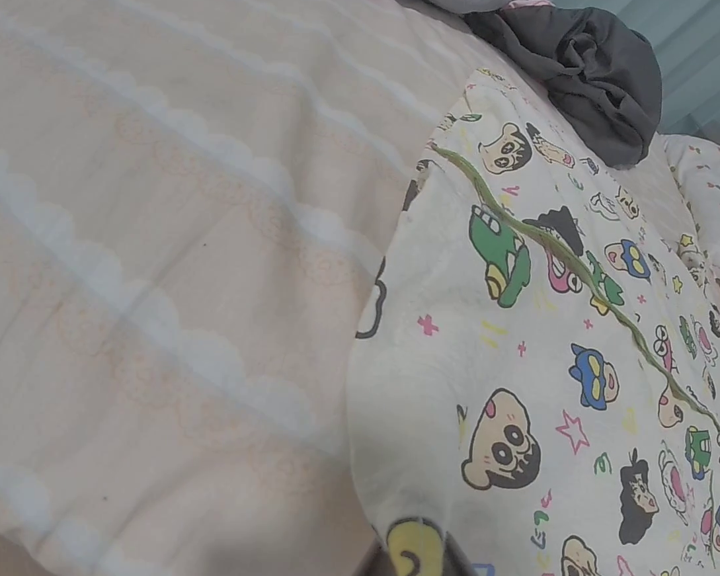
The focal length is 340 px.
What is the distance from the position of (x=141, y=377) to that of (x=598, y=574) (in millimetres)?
218

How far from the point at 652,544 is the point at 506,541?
0.138 m

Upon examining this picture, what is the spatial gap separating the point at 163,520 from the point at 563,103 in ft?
1.957

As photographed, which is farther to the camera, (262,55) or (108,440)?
(262,55)

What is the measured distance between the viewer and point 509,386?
134 millimetres

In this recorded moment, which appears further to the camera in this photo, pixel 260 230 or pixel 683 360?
pixel 683 360

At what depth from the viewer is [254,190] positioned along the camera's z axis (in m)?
0.154

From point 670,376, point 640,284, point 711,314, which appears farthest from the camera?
point 711,314

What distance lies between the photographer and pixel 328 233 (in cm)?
15.8

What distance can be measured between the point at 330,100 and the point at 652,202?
54.9cm

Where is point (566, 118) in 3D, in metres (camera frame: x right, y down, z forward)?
(0.284, -0.258, 0.424)

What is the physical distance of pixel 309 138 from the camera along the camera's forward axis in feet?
0.601

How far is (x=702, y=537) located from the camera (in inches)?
5.71

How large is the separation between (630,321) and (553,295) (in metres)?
0.091

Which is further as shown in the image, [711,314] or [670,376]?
[711,314]

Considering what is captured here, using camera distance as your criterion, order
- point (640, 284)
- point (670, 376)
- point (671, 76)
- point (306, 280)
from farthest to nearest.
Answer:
point (671, 76) > point (640, 284) > point (670, 376) > point (306, 280)

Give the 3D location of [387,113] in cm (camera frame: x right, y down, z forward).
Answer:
(1.6, -11.9, 22.6)

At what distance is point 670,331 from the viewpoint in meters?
0.239

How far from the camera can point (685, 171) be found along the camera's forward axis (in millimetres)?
685

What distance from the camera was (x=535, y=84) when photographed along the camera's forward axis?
1.451 feet

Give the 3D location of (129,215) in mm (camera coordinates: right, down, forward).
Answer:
(-92, -31, 128)

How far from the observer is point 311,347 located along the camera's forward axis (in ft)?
0.426

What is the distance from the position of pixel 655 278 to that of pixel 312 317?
334 millimetres
